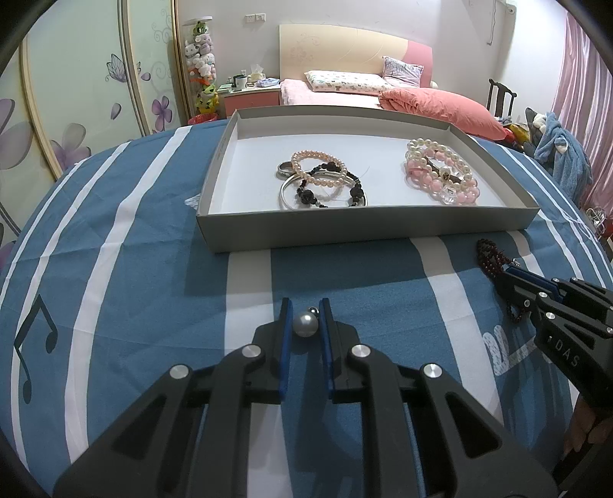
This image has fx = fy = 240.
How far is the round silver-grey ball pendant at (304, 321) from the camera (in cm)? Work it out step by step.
Physical size ≈ 1.3 cm
Endpoints: (300, 313), (311, 336)
Size in the image = √((311 − 300)² + (336 − 313)²) = 25 px
Distance = focal length × physical size / size in the image = 240 × 1.3 / 25 = 12.5 cm
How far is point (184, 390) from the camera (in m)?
0.053
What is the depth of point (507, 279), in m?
0.126
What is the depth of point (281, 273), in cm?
14.3
